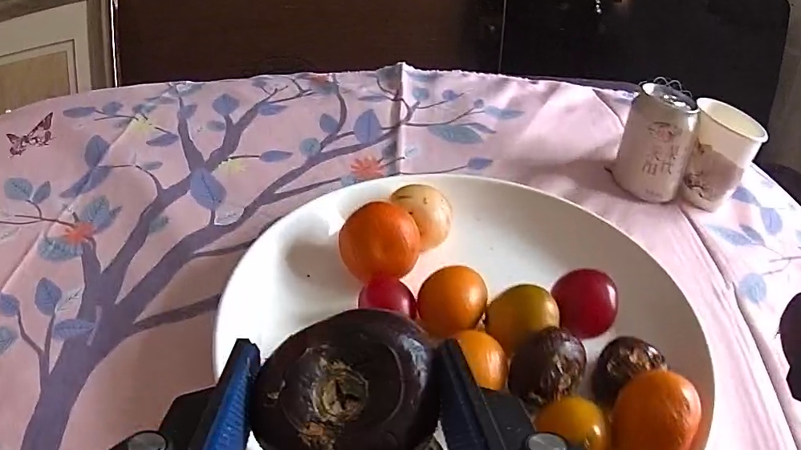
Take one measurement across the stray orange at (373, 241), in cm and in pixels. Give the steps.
Actual span ≈ 4.4 cm
Edges: (339, 244), (420, 237)
Apparent span = √((420 − 339)² + (244 − 237)²) = 81 px
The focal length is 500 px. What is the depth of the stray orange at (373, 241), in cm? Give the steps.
Distance = focal length × actual span / apparent span = 500 × 4.4 / 81 = 27.2 cm
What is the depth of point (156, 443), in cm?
7.7
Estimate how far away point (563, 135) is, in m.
0.448
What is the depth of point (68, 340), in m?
0.248
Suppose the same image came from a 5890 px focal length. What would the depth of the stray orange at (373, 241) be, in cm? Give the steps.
Distance = focal length × actual span / apparent span = 5890 × 4.4 / 81 = 320.0 cm
